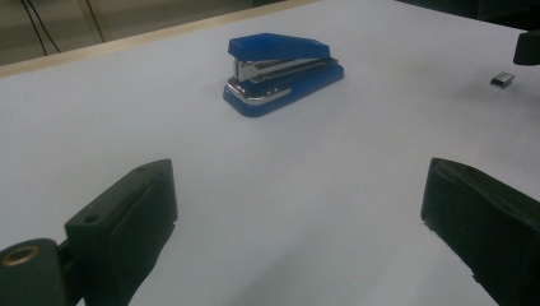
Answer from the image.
How far is it from the spot at pixel (334, 131) over to the spot at pixel (189, 21) in inches? 60.8 inches
How far is it from the spot at pixel (289, 15) over to the spot at pixel (497, 31) in inches? 12.6 inches
How far is it from the stapler located at (284, 72) over to the spot at pixel (242, 82) in inches? 1.7 inches
How far is it from the spot at pixel (192, 102) over to the spot at pixel (257, 59) in inches? 3.1 inches
Now determine: the spot at pixel (334, 131) or the spot at pixel (289, 15), which is farther from the camera? the spot at pixel (289, 15)
